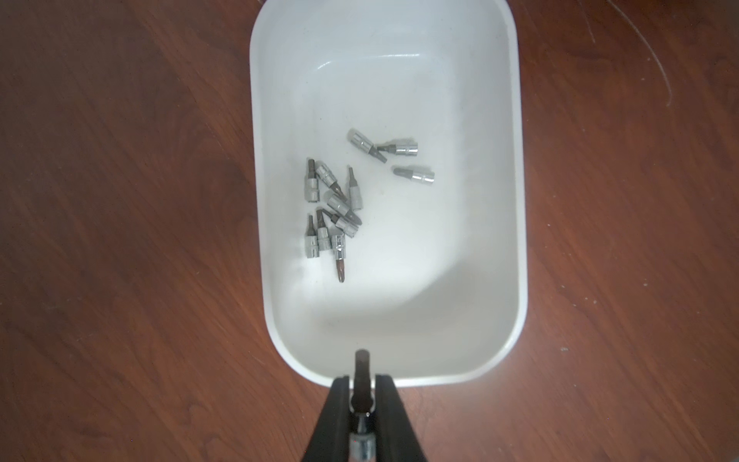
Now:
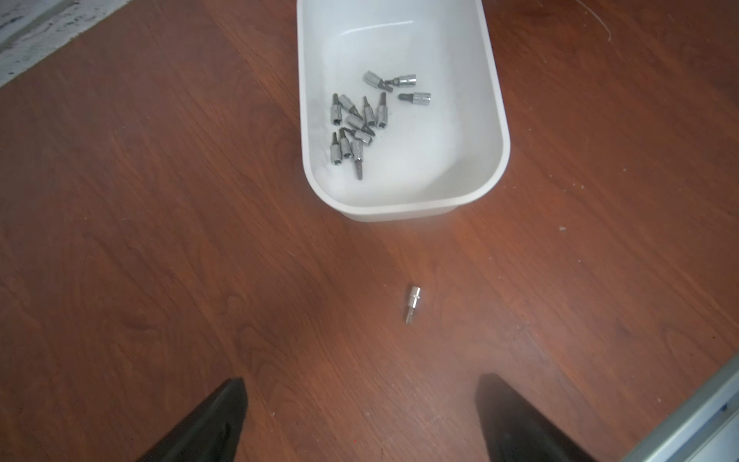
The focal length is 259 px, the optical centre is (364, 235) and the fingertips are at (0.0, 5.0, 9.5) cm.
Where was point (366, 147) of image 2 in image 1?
[350, 239]
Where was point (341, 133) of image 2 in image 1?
[318, 218]
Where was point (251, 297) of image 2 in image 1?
[217, 407]
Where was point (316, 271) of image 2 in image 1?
[289, 382]
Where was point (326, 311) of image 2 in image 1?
[301, 425]
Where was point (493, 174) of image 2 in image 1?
[506, 342]
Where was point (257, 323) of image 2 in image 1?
[225, 435]
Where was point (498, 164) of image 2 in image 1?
[512, 327]
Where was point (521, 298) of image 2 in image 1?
[508, 421]
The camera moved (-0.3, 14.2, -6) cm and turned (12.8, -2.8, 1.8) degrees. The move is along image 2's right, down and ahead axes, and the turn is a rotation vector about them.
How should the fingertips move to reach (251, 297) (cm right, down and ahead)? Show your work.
Same point in image 1: (217, 407)
Lens distortion: small
Without the rotation = (217, 407) rotated by (-12.8, 2.8, -1.8) degrees = (213, 505)
Parallax in y = 505 - 297 = 208 px
Pixels from centre = 505 - 235 = 270 px
Depth = (focal length * move down - pixels from centre * move ahead) / parallax = (259 * 14.2 - 270 * (-6)) / 208 = (3677.8 - (-1620)) / 208 = 5297.8 / 208 = 25.5 cm
Right of the camera ≈ -11.1 cm
Down from the camera ≈ 5.7 cm
Offset = (right, down, depth) - fingertips = (-11.1, 5.7, 25.5) - (0.0, 5.0, 9.5) = (-11.1, 0.7, 16.0) cm
If I closed now, would that point be between the fingertips? no
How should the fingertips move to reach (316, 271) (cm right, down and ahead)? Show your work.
Same point in image 1: (289, 382)
Lens distortion: small
Without the rotation = (289, 382) rotated by (-12.8, 2.8, -1.8) degrees = (297, 471)
Parallax in y = 471 - 271 = 200 px
Pixels from centre = 471 - 235 = 236 px
Depth = (focal length * move down - pixels from centre * move ahead) / parallax = (259 * 14.2 - 236 * (-6)) / 200 = (3677.8 - (-1416)) / 200 = 5093.8 / 200 = 25.5 cm
Right of the camera ≈ -4.8 cm
Down from the camera ≈ 3.3 cm
Offset = (right, down, depth) - fingertips = (-4.8, 3.3, 25.5) - (0.0, 5.0, 9.5) = (-4.8, -1.7, 16.0) cm
If I closed now, would that point be between the fingertips? no
